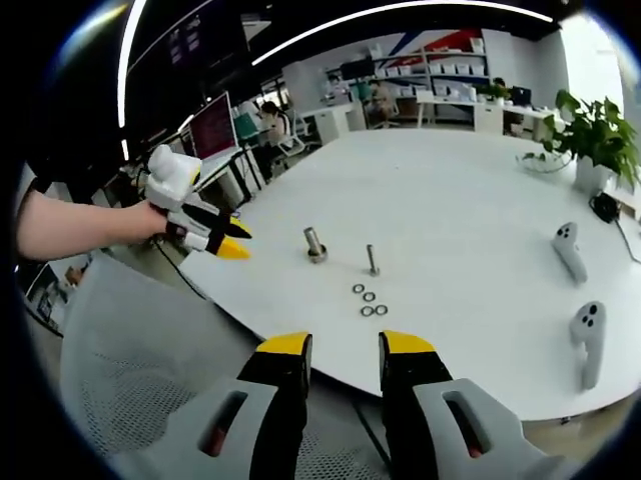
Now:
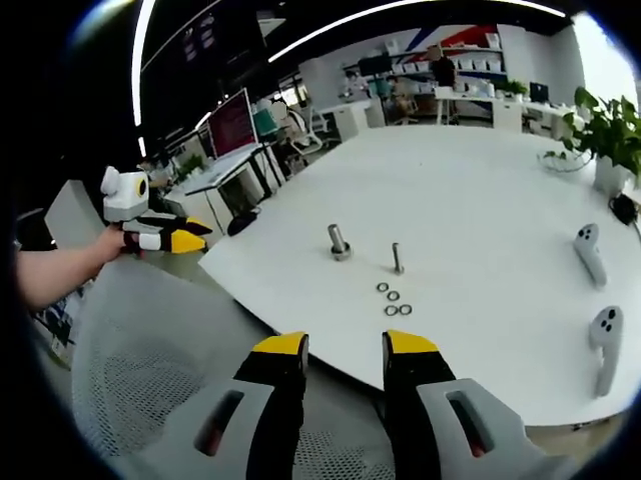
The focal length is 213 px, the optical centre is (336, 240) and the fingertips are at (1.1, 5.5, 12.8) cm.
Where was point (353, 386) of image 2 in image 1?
[334, 388]
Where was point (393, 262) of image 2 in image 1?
[368, 263]
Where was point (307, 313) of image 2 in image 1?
[285, 314]
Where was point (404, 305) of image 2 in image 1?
[380, 306]
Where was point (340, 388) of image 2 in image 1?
[322, 390]
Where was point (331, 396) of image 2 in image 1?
[313, 399]
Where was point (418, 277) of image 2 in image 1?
[394, 277]
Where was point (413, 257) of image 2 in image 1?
[389, 258]
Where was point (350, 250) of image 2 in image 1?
[326, 252]
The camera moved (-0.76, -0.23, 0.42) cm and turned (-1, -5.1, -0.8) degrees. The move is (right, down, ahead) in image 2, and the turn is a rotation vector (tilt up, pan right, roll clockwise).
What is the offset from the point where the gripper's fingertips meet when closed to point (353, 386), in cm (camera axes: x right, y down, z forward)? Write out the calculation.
Same point in image 1: (334, 388)
Lens distortion: too large to triangulate
Depth by eye ≈ 21.1 cm
Right of the camera ≈ 2.0 cm
Down from the camera ≈ 17.6 cm
Offset = (right, down, depth) - fingertips = (2.0, 17.6, 21.1) - (1.1, 5.5, 12.8) = (0.9, 12.1, 8.3) cm
Would closing now pinch that exact spot? no
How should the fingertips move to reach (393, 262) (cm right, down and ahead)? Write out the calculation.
Same point in image 1: (368, 263)
Lens distortion: small
With the camera's turn undone = (368, 263) rotated by (1, 5.1, 0.8) degrees = (387, 260)
Shift in x = 387 - 393 = -6 px, too small to triangulate
Depth by eye ≈ 34.3 cm
Right of the camera ≈ 9.5 cm
Down from the camera ≈ 3.7 cm
Offset = (right, down, depth) - fingertips = (9.5, 3.7, 34.3) - (1.1, 5.5, 12.8) = (8.4, -1.8, 21.5) cm
Would closing now pinch that exact spot? no
